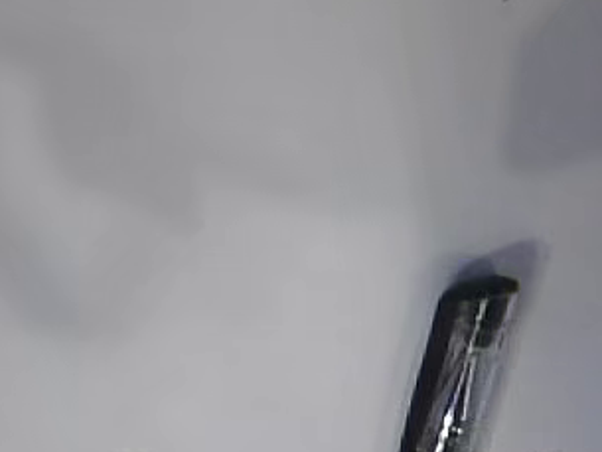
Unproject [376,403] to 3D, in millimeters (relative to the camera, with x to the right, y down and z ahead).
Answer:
(14, 34, 182)

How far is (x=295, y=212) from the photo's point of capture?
177 millimetres

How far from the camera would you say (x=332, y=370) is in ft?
0.602

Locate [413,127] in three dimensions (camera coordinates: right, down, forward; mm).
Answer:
(19, -17, 165)

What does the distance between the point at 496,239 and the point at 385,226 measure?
0.064 ft

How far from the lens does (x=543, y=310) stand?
0.546ft

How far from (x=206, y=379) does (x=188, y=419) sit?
0.41 inches

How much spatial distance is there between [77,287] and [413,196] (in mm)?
72

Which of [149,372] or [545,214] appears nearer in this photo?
[545,214]

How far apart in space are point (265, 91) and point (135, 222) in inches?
1.49

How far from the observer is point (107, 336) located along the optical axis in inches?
7.77

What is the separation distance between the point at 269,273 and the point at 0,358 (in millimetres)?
66

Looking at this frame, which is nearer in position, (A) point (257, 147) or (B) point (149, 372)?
(A) point (257, 147)

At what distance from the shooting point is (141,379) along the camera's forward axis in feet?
0.650

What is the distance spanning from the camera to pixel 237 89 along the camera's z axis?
17.4cm

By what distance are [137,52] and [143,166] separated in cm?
2.1

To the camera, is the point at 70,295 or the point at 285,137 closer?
the point at 285,137

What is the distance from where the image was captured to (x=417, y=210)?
169mm

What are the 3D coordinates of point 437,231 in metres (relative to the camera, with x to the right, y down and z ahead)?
(0.024, 0.001, 0.169)

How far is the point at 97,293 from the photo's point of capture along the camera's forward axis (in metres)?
0.195

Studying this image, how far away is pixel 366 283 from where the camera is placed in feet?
0.578

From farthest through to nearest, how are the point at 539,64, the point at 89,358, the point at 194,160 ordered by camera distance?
the point at 89,358 > the point at 194,160 > the point at 539,64

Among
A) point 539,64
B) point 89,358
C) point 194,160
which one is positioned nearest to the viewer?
point 539,64
